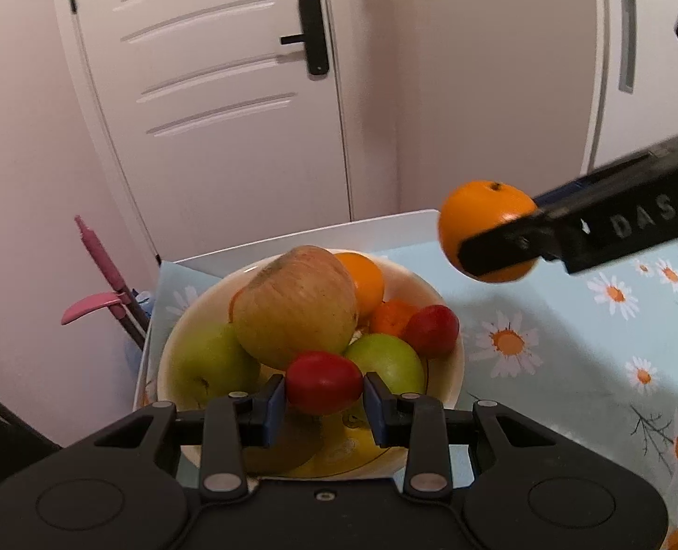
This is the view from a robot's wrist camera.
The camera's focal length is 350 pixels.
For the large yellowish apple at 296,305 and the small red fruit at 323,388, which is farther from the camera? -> The large yellowish apple is the farther one.
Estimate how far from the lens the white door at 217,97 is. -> 36.4 in from the camera.
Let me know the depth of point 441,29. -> Approximately 25.2 in.
